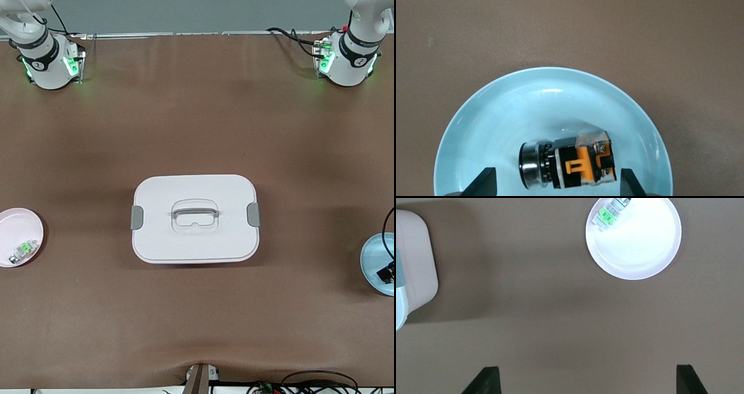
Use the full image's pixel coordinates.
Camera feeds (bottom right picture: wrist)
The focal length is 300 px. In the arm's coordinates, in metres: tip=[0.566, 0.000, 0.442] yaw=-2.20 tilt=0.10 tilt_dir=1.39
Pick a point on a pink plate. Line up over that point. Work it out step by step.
Pink plate: pixel (646, 249)
Where the gripper would land: (621, 256)
Error right in the image ≈ 0.050 m
Error up in the image ≈ 0.014 m
Image right, in the arm's axes = (cos(yaw), sin(yaw)) = (cos(-2.20), sin(-2.20)) = (-0.589, -0.808)
Image up, in the arm's axes = (-sin(yaw), cos(yaw)) = (0.808, -0.589)
Move = error right × image right + error up × image up = 0.050 × (-0.589, -0.808) + 0.014 × (0.808, -0.589) = (-0.018, -0.049) m
New position = tip + move = (0.566, 0.000) + (-0.018, -0.049) = (0.548, -0.049) m
Distance to move = √((-0.018)² + (-0.049)²) = 0.052 m
Lined up before the move (within 0.02 m)? 0.052 ≥ 0.02, so no
